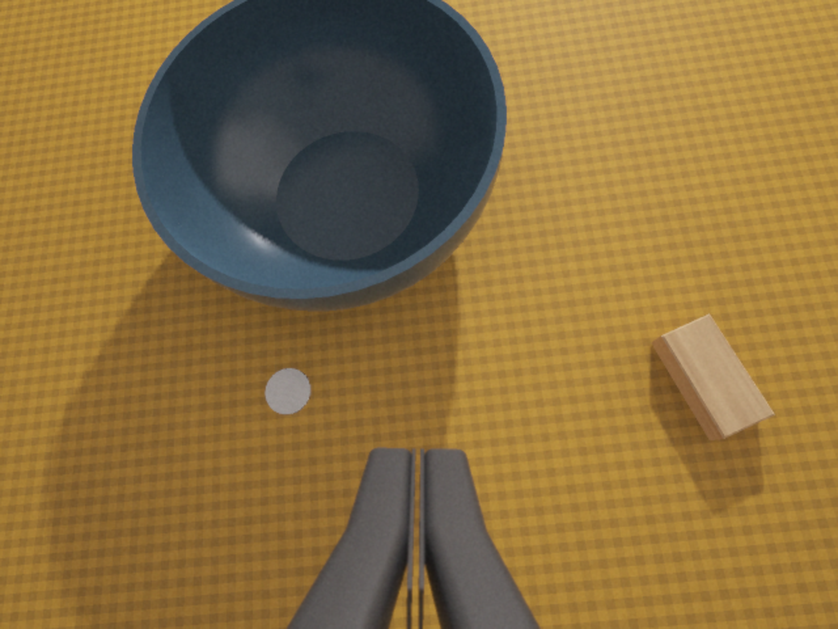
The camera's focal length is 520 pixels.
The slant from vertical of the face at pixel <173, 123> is 8°.
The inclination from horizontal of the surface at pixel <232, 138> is 49°.
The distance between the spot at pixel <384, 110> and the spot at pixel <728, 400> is 0.232 m.
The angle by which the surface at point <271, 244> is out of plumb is 57°.
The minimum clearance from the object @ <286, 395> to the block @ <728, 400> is 0.173 m.
